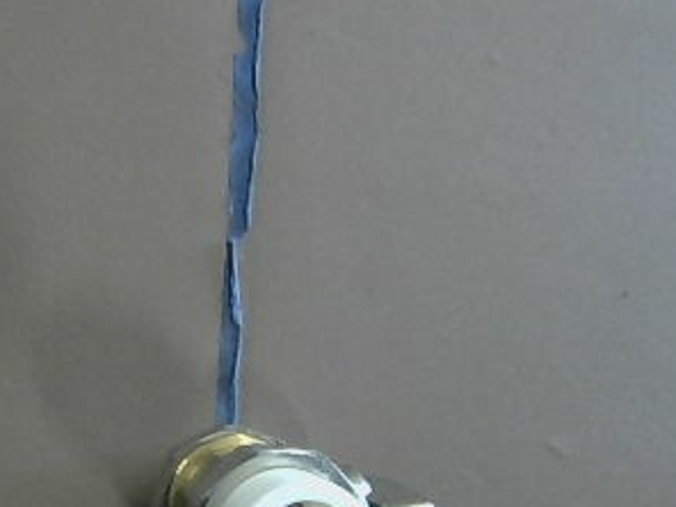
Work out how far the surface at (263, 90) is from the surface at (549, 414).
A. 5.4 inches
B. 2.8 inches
A
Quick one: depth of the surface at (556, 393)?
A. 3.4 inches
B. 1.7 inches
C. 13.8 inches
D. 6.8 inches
C
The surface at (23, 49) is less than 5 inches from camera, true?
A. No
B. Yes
A
